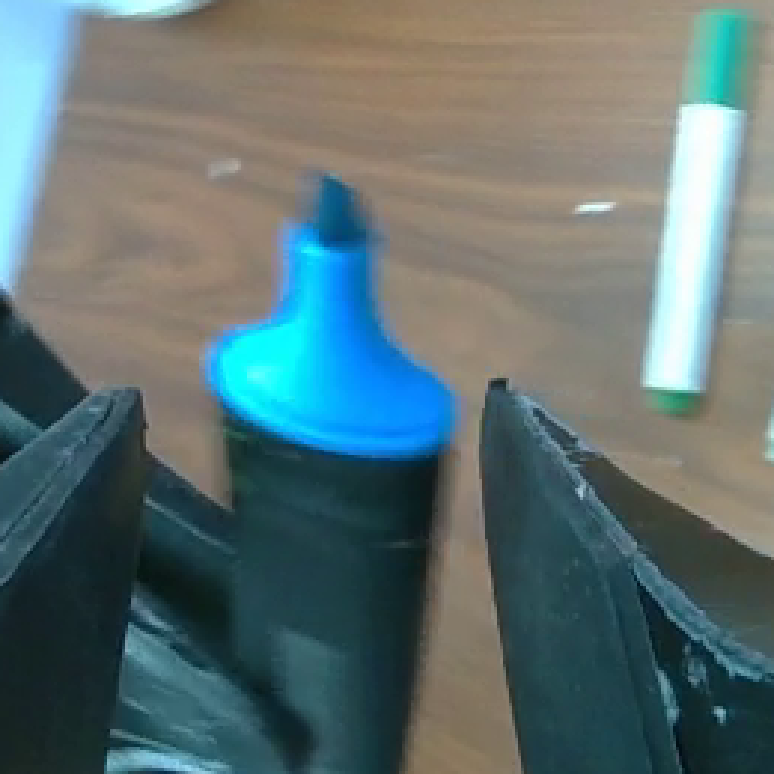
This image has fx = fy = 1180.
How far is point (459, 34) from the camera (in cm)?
45.8
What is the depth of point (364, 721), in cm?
14.9
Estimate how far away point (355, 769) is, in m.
0.152
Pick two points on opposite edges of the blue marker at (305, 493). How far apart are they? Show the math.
Physical span ~ 2.4 cm
Opposite edges: (232, 500), (440, 481)
Apparent span = sqrt((440 - 232)**2 + (500 - 481)**2) = 209 px
